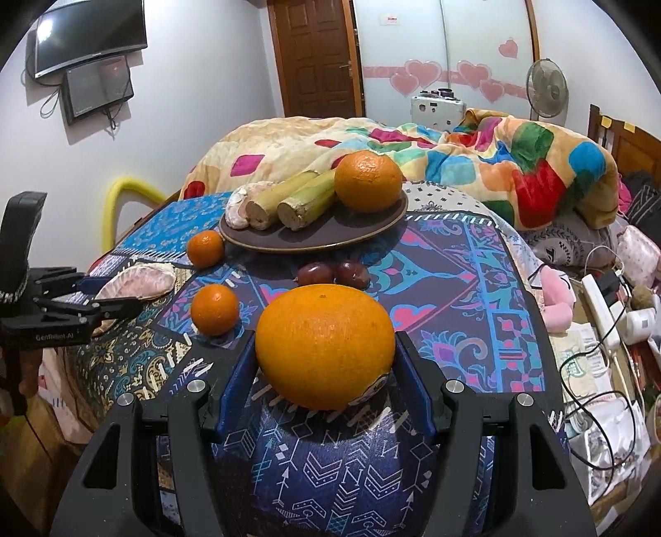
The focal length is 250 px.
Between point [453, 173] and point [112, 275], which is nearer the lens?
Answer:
point [112, 275]
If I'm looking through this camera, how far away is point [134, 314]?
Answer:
around 7.1 inches
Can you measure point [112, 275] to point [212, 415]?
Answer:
around 11.9 inches
